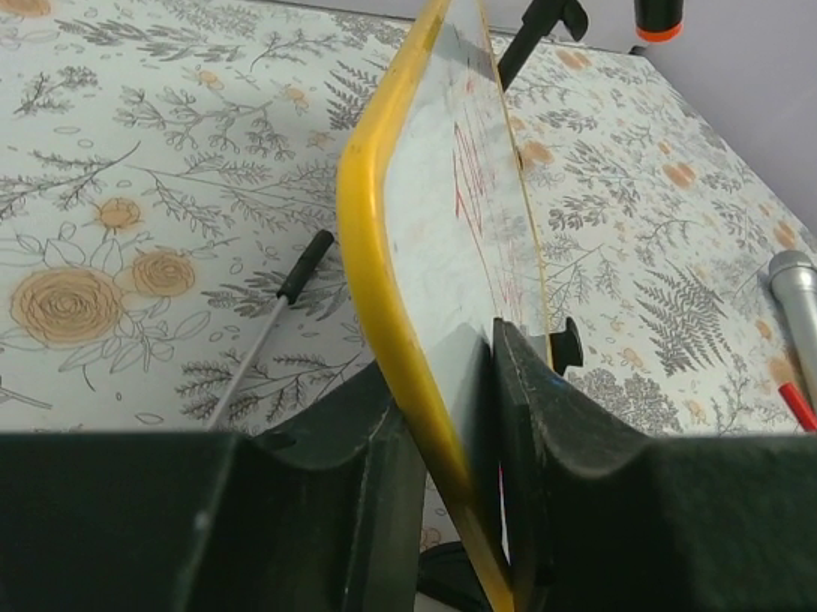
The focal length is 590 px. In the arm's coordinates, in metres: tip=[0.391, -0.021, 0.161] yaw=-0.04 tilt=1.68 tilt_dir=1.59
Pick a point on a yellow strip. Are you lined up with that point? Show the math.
Yellow strip: at (362, 213)
Going straight down, the gripper lands at: (462, 328)
Offset right in the picture ≈ -0.043 m
Offset up in the picture ≈ -0.033 m (as if seen from straight overhead; perspective puts the point's pixel above the landing spot)
Picture right, in the arm's axes = (cos(yaw), sin(yaw)) = (cos(-0.04), sin(-0.04)) = (0.999, -0.040)
Picture up, in the arm's axes = (-sin(yaw), cos(yaw)) = (0.040, 0.999)
Move = offset right × picture right + offset up × picture up = -0.043 × (0.999, -0.040) + (-0.033) × (0.040, 0.999) = (-0.044, -0.031) m
Goal = tip + move = (0.391, -0.021) + (-0.044, -0.031) = (0.347, -0.052) m
Length of the move = √((-0.044)² + (-0.031)²) = 0.054 m
Lined up (within 0.02 m)? 0.054 ≥ 0.02, so no
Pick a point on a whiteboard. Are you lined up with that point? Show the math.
Whiteboard: at (438, 236)
Going straight down, the gripper lands at: (462, 328)
Offset right in the picture ≈ -0.023 m
Offset up in the picture ≈ -0.009 m (as if seen from straight overhead; perspective puts the point's pixel above the landing spot)
Picture right, in the arm's axes = (cos(yaw), sin(yaw)) = (cos(-0.04), sin(-0.04)) = (0.999, -0.040)
Picture up, in the arm's axes = (-sin(yaw), cos(yaw)) = (0.040, 0.999)
Move = offset right × picture right + offset up × picture up = -0.023 × (0.999, -0.040) + (-0.009) × (0.040, 0.999) = (-0.023, -0.008) m
Goal = tip + move = (0.391, -0.021) + (-0.023, -0.008) = (0.368, -0.029) m
Length of the move = √((-0.023)² + (-0.008)²) = 0.024 m
Lined up (within 0.02 m)? 0.024 ≥ 0.02, so no
